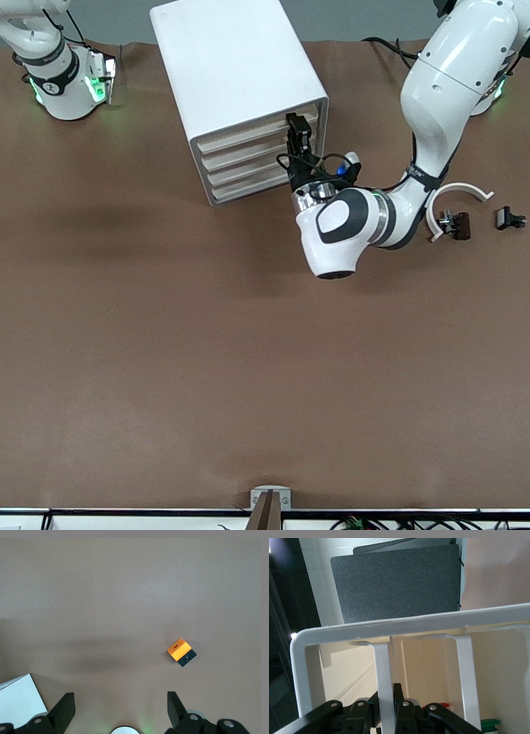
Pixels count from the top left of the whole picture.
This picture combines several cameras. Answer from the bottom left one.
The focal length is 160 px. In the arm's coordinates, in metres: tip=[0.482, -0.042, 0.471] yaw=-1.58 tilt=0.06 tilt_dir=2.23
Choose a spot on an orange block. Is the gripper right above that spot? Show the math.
Orange block: pixel (181, 652)
Where the gripper would land: (132, 633)
Gap right in the picture ≈ 0.177 m
Gap up in the picture ≈ -0.058 m
Picture right, in the arm's axes = (cos(yaw), sin(yaw)) = (cos(-1.58), sin(-1.58)) = (-0.009, -1.000)
Picture up, in the arm's axes = (-sin(yaw), cos(yaw)) = (1.000, -0.009)
Move = gap right * picture right + gap up * picture up = 0.177 * (-0.009, -1.000) + (-0.058) * (1.000, -0.009) = (-0.060, -0.176) m
New position = tip + move = (0.482, -0.042) + (-0.060, -0.176) = (0.422, -0.218) m
Distance to move = sqrt((-0.060)^2 + (-0.176)^2) = 0.186 m
Lined up (within 0.02 m)? 0.186 >= 0.02, so no
